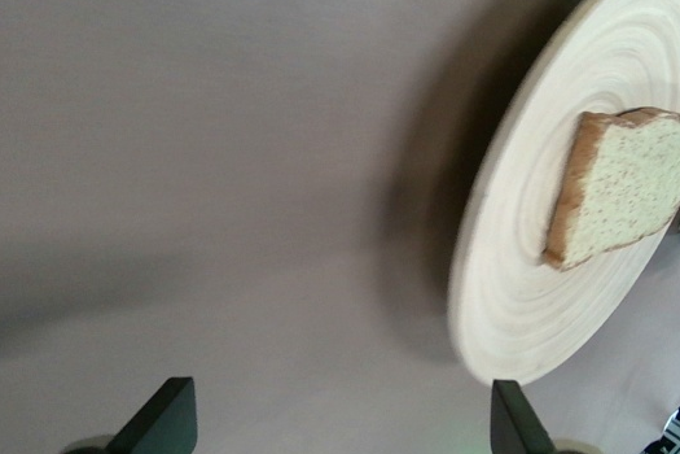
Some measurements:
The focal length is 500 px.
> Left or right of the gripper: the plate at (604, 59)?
right
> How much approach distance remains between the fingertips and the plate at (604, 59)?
16 cm
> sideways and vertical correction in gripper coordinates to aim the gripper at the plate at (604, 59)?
15 cm right, then 15 cm up
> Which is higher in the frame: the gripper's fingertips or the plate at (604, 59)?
the plate at (604, 59)
